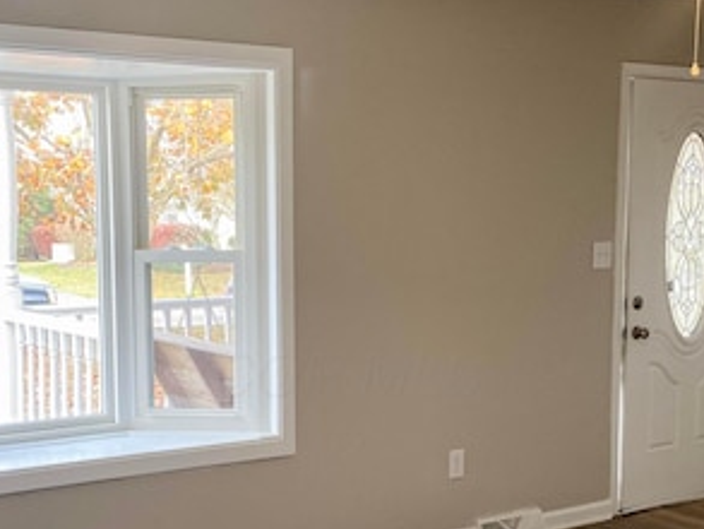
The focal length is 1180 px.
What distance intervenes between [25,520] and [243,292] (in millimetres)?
1234

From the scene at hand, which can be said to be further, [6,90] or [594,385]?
[594,385]

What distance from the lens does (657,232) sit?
5538mm

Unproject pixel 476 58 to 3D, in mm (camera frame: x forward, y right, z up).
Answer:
(4883, 502, 821)

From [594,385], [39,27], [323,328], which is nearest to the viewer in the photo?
[39,27]

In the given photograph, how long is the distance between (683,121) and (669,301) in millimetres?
833

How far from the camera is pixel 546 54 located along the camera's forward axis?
16.7 ft

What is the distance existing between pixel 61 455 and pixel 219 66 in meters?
1.47

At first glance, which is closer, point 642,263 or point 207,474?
point 207,474

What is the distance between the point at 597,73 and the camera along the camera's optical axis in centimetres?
526

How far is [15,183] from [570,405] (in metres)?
2.57

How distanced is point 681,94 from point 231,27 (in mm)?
2358

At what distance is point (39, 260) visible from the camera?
434 cm

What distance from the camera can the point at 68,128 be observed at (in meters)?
4.39

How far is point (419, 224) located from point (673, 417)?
1.81m

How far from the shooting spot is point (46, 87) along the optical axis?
432cm

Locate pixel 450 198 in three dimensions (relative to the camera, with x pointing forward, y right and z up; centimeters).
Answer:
(482, 40, 26)

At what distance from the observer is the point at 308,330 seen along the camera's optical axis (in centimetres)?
447

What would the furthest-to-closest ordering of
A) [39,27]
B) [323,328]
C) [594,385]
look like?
[594,385], [323,328], [39,27]

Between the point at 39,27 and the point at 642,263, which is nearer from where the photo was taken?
the point at 39,27

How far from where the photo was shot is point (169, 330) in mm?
4560

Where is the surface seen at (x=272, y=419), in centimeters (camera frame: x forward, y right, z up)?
(444, -30, -59)

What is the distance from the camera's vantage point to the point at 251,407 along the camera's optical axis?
4.53 m
